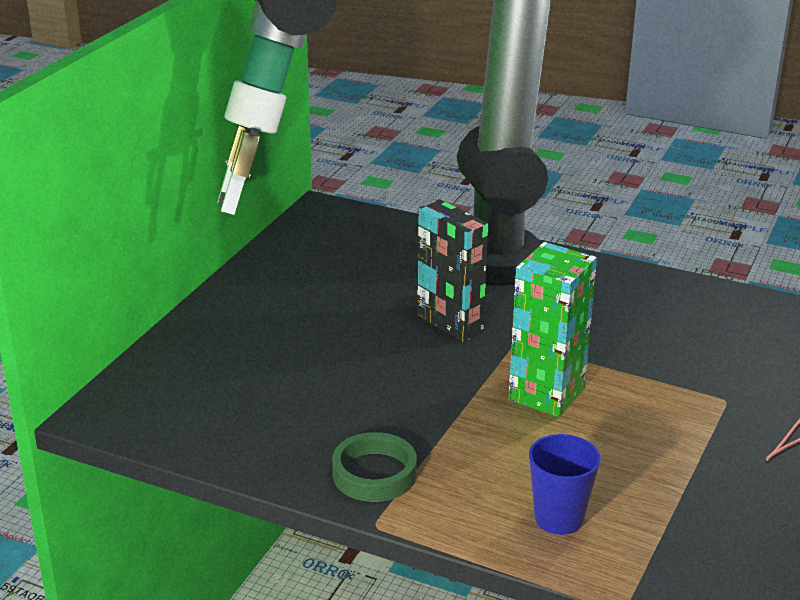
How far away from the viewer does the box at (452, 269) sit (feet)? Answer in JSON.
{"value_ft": 5.5}
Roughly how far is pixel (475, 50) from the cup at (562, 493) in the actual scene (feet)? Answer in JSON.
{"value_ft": 9.2}
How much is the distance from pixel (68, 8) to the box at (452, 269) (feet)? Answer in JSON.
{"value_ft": 9.7}
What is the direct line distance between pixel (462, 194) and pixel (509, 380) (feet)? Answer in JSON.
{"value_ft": 6.0}
